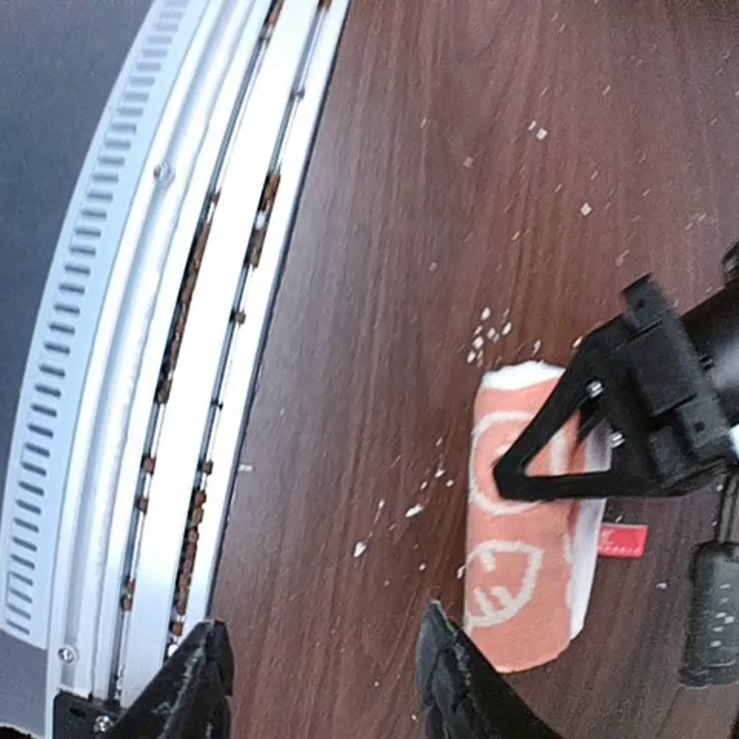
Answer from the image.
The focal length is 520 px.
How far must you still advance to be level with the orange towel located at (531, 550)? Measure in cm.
8.7 cm

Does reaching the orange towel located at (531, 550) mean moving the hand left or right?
Right

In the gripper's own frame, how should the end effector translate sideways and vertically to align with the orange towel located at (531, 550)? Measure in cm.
8.7 cm right, then 6.2 cm down

